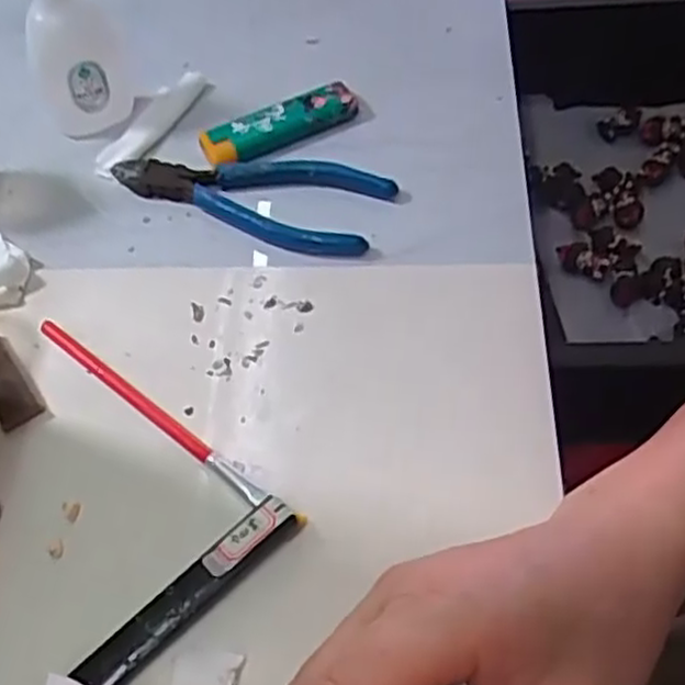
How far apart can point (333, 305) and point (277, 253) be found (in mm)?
39

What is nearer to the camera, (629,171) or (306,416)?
(306,416)

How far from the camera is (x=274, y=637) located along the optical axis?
0.265 m

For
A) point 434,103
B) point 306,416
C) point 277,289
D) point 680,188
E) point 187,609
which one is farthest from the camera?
point 680,188

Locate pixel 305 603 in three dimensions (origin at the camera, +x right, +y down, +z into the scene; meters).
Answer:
(-0.013, 0.092, 0.273)

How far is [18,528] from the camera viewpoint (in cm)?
29.0

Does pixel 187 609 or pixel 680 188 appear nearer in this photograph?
pixel 187 609

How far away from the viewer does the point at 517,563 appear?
20.8 centimetres

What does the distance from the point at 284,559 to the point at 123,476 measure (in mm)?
72

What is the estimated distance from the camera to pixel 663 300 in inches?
27.78

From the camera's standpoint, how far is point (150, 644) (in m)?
0.254

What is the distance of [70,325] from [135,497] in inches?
3.50

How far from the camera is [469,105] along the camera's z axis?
404 mm

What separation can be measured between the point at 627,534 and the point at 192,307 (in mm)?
201

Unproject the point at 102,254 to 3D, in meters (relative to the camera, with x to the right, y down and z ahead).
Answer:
(-0.111, -0.041, 0.369)

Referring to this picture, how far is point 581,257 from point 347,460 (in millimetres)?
471

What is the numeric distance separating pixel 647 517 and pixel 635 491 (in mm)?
18

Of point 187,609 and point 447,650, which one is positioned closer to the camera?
point 447,650

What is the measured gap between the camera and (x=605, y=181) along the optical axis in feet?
2.506

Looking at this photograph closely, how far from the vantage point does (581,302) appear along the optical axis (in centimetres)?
70.5

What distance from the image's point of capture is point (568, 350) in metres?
0.547

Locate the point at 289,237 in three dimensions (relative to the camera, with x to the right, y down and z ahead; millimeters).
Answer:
(-24, -46, 364)

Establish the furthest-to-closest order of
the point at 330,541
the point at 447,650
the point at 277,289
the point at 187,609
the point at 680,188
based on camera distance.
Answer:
the point at 680,188 > the point at 277,289 > the point at 330,541 > the point at 187,609 > the point at 447,650
